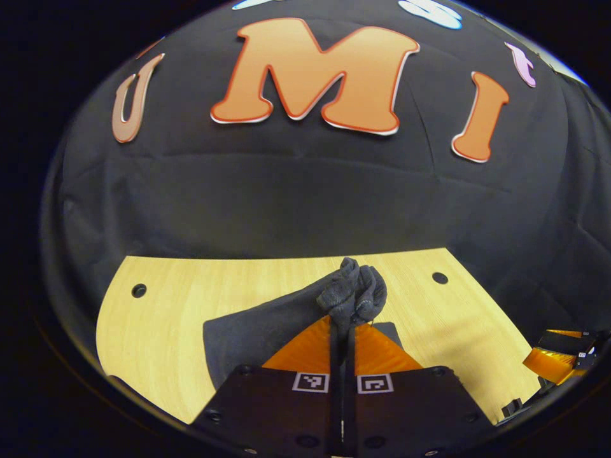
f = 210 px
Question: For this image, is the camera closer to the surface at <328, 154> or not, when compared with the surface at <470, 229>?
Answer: yes

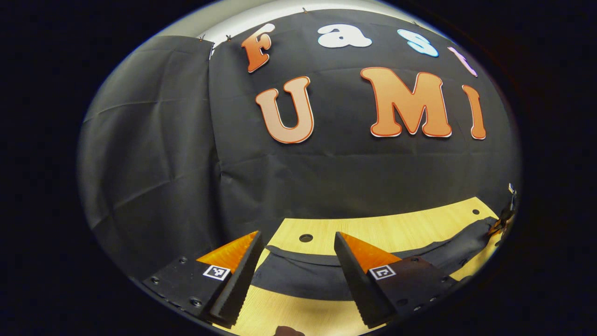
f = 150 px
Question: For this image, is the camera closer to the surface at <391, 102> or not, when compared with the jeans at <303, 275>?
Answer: no

